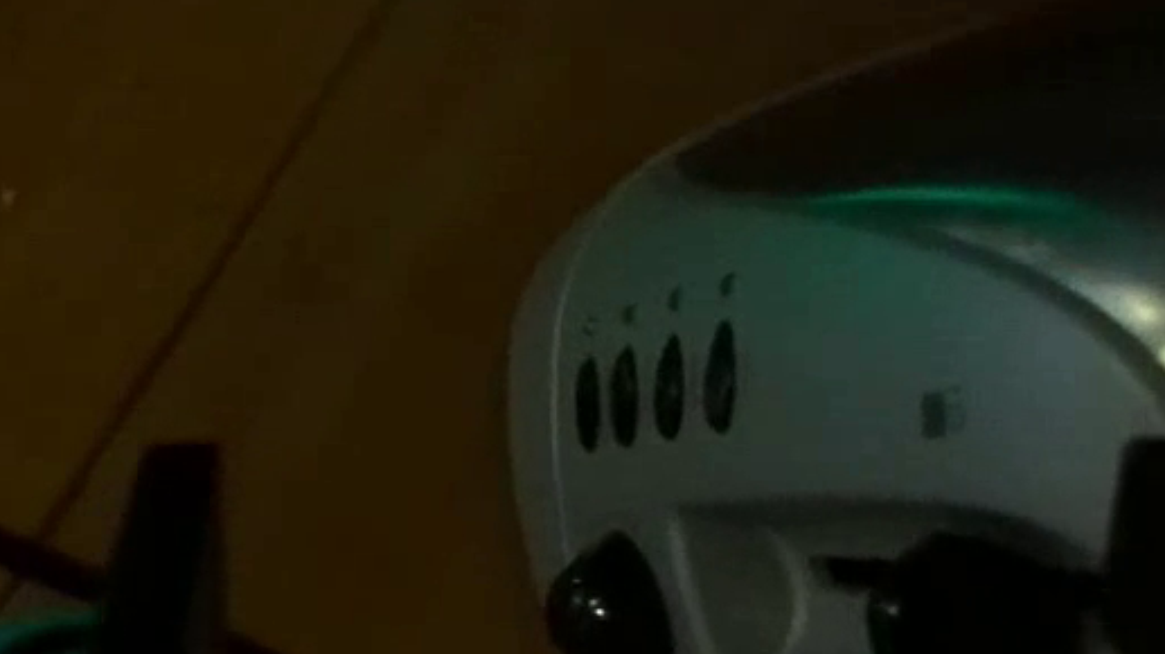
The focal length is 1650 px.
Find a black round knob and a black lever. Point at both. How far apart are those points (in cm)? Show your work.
Black round knob: pixel (616, 607), depth ≈ 27.3 cm
Black lever: pixel (974, 619), depth ≈ 19.7 cm
Gap across the image ≈ 3.4 cm
Depth gap = 27.3 − 19.7 = 7.6 cm
Total distance = √(gap across the image² + depth gap²) = √(3.4² + 7.6²) = 8.3 cm
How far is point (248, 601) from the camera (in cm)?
32.6
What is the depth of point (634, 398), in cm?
27.2
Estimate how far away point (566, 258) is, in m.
0.317
